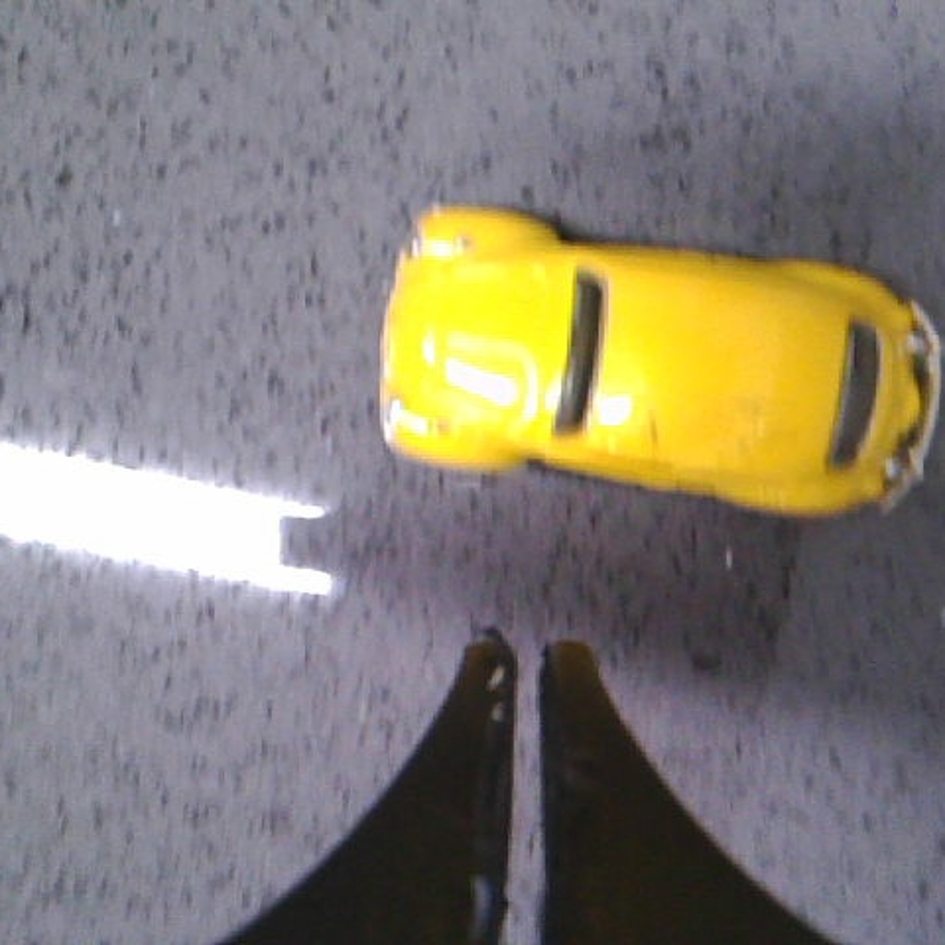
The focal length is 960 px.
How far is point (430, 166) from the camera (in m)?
0.20
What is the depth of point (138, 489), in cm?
20.6
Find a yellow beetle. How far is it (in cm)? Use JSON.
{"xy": [747, 382], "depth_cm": 16.7}
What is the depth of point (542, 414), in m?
0.18
